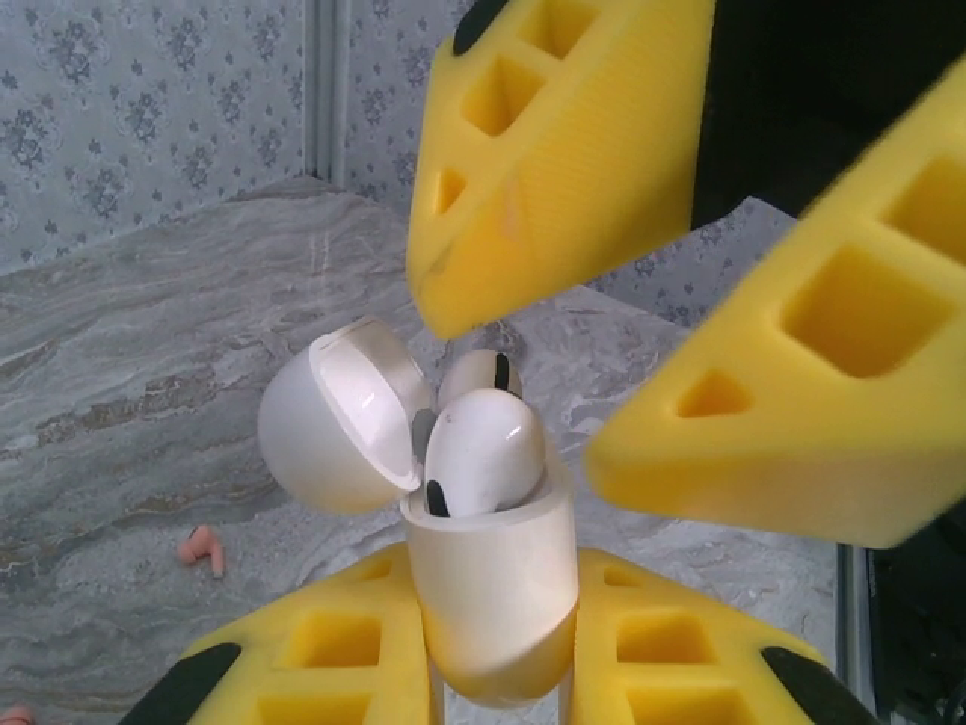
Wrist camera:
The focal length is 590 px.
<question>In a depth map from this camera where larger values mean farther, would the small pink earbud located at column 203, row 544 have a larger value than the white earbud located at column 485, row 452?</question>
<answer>Yes.</answer>
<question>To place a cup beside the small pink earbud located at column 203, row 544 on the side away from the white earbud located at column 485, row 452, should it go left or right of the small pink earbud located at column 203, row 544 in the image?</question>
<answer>Left.</answer>
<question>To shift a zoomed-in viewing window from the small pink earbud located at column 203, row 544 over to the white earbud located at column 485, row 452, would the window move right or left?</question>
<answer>Right.</answer>
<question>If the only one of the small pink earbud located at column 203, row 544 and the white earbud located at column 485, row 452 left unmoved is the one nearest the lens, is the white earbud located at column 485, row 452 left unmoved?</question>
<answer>Yes.</answer>
